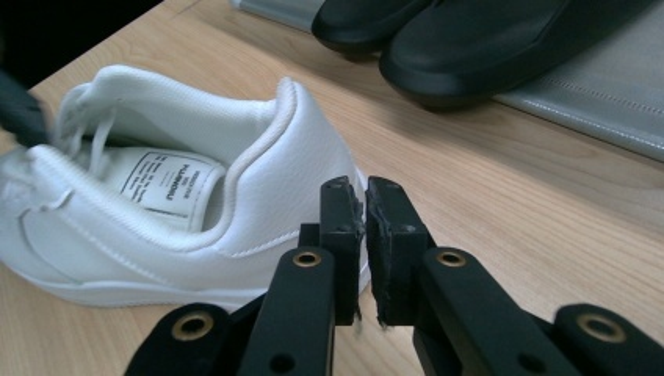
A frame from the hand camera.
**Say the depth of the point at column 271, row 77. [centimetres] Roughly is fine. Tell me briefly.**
I'd say 30 cm.

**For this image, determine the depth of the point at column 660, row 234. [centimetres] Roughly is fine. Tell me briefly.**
15 cm or so.

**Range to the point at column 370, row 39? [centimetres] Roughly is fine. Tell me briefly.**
24 cm from the camera.

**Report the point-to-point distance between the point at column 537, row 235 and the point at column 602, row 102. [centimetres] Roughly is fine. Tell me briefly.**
9 cm

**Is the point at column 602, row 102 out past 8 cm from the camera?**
yes

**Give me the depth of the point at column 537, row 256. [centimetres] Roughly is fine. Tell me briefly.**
16 cm or so.

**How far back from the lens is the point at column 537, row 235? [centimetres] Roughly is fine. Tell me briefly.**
The point at column 537, row 235 sits about 16 cm away.

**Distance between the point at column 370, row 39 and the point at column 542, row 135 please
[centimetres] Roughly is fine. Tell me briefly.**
Somewhere around 13 cm.

